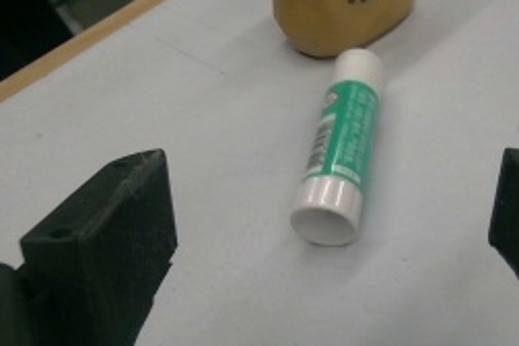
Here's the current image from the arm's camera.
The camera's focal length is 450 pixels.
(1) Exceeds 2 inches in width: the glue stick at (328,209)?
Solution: No.
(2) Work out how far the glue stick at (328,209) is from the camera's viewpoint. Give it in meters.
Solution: It's roughly 0.157 meters from the lens.
